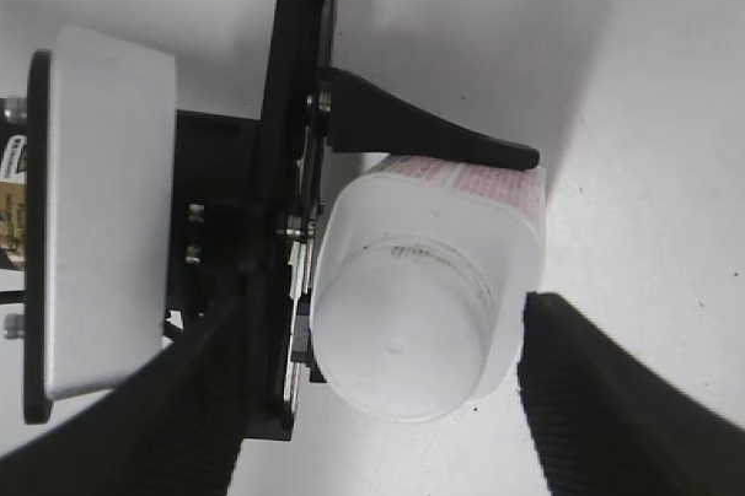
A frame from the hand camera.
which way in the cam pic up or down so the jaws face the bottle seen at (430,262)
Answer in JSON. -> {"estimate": "up"}
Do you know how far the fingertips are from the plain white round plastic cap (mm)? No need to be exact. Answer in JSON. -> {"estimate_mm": 8}
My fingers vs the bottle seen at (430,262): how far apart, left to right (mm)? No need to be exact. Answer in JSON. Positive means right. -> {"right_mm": 10}
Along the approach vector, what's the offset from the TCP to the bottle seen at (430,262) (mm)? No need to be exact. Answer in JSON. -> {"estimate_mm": 14}
